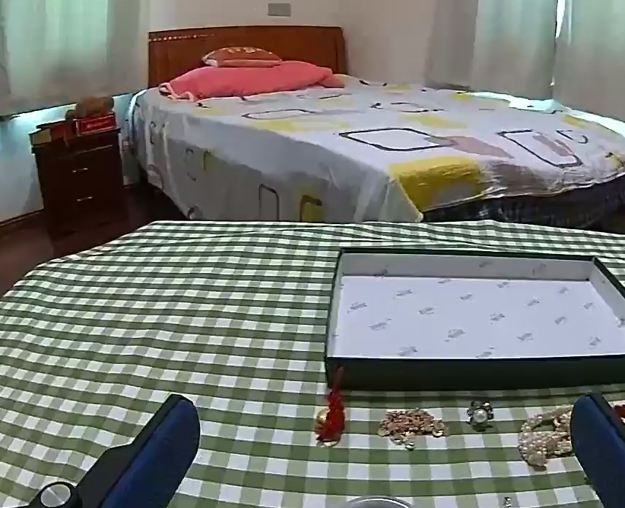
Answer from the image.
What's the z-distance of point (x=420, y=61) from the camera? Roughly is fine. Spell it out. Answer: Two hundred forty-two centimetres
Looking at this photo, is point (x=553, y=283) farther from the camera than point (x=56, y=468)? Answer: Yes
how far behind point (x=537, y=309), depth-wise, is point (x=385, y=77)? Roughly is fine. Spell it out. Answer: Two hundred twenty-five centimetres
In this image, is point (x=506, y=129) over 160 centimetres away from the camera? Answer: No
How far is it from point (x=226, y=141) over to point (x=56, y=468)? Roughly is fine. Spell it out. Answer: One hundred eight centimetres
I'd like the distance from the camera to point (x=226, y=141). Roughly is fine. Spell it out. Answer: One hundred twenty-five centimetres
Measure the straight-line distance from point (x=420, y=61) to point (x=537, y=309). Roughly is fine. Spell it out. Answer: Two hundred thirty-three centimetres
